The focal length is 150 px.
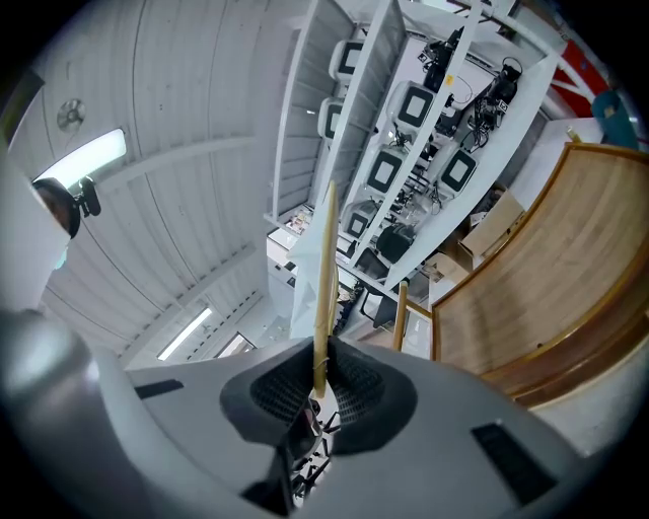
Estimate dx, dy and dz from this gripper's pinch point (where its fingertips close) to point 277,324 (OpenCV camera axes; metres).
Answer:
(-1.084, 1.416, 3.395)

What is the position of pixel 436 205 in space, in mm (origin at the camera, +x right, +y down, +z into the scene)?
(830, -430, 932)

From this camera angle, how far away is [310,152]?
50.71 inches

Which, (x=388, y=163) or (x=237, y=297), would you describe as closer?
(x=388, y=163)

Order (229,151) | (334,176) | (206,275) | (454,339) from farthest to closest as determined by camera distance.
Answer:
(206,275), (229,151), (334,176), (454,339)

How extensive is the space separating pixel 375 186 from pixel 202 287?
2747mm

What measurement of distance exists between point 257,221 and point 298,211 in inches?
61.33

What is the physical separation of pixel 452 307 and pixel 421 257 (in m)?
0.641

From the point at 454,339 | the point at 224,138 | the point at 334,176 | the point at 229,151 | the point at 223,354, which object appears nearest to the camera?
the point at 454,339

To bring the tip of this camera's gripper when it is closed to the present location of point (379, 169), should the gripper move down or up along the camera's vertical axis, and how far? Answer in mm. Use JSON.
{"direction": "up", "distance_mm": 632}

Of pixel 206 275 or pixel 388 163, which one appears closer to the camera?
pixel 388 163

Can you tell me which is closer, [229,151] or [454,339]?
[454,339]

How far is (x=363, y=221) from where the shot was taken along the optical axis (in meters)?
1.215

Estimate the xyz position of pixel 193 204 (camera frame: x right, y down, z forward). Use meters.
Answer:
(-1.544, -0.717, 1.451)

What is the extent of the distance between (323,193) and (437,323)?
97.7 cm

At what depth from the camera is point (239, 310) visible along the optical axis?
3.807 meters

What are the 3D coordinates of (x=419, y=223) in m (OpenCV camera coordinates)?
(0.876, -0.368, 1.238)

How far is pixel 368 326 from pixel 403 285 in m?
2.273

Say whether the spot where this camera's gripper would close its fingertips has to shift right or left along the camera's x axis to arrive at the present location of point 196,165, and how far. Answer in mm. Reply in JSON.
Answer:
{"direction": "left", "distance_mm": 1355}

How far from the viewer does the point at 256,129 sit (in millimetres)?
1402

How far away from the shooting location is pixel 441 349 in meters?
0.326

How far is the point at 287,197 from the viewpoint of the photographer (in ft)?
4.628

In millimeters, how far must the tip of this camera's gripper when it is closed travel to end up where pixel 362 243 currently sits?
1050

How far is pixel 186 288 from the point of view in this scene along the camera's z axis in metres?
1.944

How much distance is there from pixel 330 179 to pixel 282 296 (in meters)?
4.006

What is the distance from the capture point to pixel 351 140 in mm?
919

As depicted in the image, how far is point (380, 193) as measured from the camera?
2.982ft
